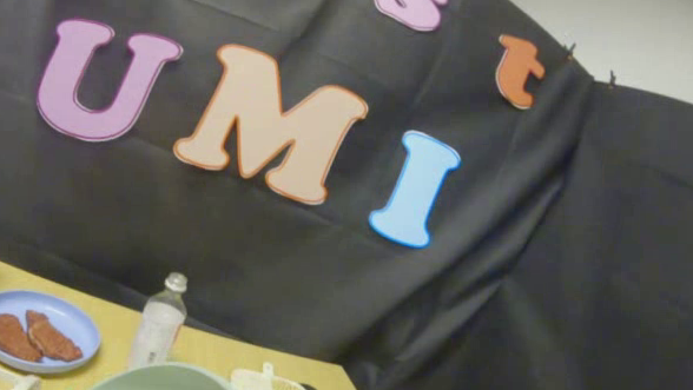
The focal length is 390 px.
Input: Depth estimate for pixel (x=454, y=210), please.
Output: 100.0 cm
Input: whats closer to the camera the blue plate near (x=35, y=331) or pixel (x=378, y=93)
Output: The blue plate near (x=35, y=331)
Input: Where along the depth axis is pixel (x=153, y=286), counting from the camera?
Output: 76.2 cm
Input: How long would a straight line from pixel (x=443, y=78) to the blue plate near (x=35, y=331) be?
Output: 109.2 cm
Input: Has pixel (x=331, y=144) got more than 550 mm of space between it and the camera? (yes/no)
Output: Yes
